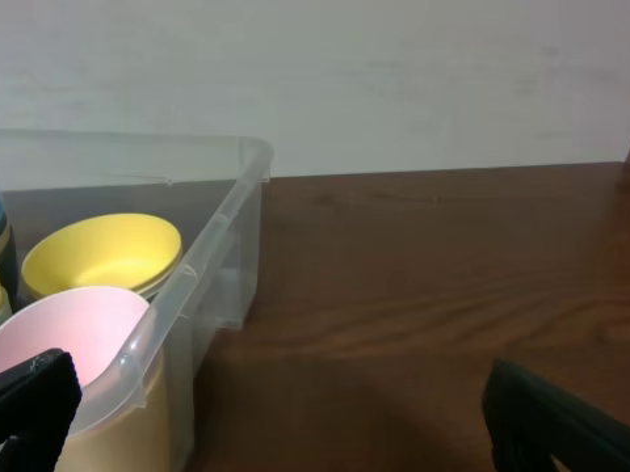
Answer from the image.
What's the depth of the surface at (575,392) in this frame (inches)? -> 11.5 in
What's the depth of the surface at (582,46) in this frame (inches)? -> 21.4 in
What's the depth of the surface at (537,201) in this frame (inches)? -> 20.8 in
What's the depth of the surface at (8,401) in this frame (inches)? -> 2.7 in
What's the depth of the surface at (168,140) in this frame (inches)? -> 14.2 in
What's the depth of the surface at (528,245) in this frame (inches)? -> 17.6 in
